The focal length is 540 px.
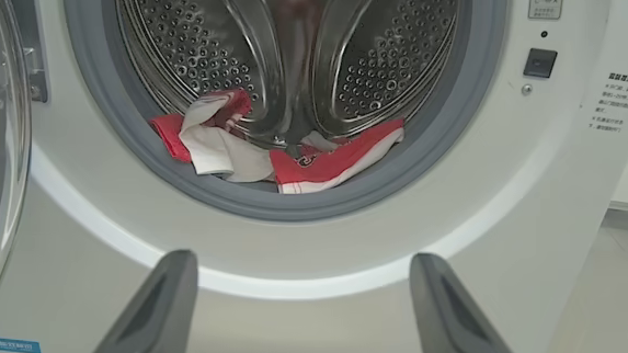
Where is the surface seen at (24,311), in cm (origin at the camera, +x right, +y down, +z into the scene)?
(-27.5, 12.9, 49.6)

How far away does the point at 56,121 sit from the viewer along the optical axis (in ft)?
1.384

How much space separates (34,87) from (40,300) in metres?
0.207

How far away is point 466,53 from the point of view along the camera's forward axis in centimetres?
38.9

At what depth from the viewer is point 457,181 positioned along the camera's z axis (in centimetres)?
43.9

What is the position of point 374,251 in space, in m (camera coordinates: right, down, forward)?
(0.054, 0.067, 0.470)

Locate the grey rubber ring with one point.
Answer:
(488,14)

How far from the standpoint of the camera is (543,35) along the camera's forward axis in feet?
1.267

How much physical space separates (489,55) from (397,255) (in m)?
0.182

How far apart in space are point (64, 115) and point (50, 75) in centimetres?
3.2

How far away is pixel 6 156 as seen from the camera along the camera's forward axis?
0.932 ft

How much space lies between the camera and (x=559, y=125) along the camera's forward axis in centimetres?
40.8

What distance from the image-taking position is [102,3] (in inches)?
15.71

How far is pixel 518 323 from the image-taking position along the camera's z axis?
497 mm

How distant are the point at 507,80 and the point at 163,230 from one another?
11.99 inches
